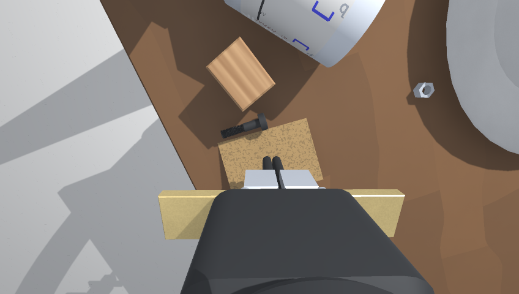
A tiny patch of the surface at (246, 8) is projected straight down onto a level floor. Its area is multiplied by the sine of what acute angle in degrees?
12 degrees
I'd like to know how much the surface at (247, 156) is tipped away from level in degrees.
13 degrees
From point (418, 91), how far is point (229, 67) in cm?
16.9 centimetres
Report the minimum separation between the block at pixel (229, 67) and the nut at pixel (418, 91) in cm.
13.3 centimetres
